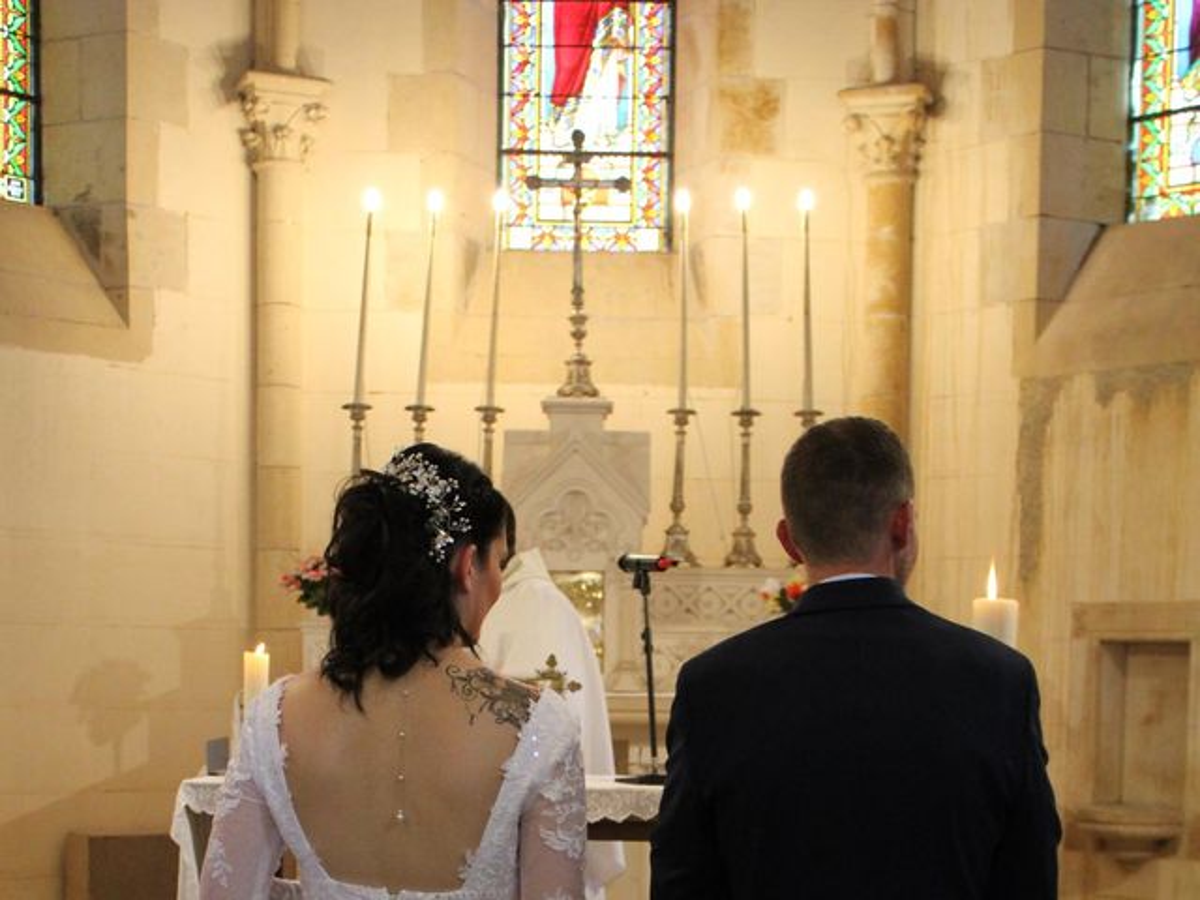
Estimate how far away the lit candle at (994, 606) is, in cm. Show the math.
Opposite edges: (995, 563), (995, 639)
Physical span ≈ 15.1 cm
Apparent span = 639 − 563 = 76 px
Focal length ≈ 2130 px
Depth = focal length × physical span / apparent span = 2130 × 15.1 / 76 = 423.2 cm
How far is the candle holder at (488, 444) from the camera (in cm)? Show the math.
Opposite edges: (484, 403), (492, 475)
Physical span ≈ 26.1 cm
Apparent span = √((492 − 484)² + (475 − 403)²) = 72 px
Depth = focal length × physical span / apparent span = 2130 × 26.1 / 72 = 772.1 cm
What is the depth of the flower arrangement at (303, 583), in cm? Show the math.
Opposite edges: (316, 557), (316, 614)
Physical span ≈ 18.6 cm
Apparent span = 614 − 557 = 57 px
Depth = focal length × physical span / apparent span = 2130 × 18.6 / 57 = 695.1 cm
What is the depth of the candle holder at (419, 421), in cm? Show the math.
Opposite edges: (416, 401), (424, 441)
Physical span ≈ 14.7 cm
Apparent span = √((424 − 416)² + (441 − 401)²) = 41 px
Depth = focal length × physical span / apparent span = 2130 × 14.7 / 41 = 763.7 cm
